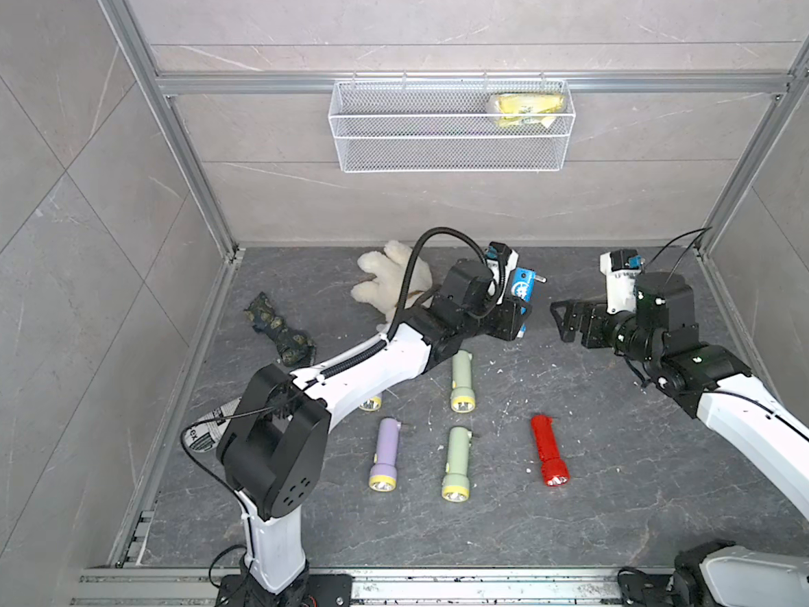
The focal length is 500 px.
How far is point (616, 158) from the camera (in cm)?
108.4
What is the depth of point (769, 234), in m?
1.04
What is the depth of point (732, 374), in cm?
56.2
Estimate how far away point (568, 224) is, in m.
1.23
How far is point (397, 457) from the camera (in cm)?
88.3
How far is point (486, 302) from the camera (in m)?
0.77
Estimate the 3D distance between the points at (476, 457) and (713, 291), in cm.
71.2
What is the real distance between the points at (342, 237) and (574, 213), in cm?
57.5
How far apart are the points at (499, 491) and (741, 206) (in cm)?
85.0
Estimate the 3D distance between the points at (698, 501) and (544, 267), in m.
0.57
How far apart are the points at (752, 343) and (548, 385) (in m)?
0.50
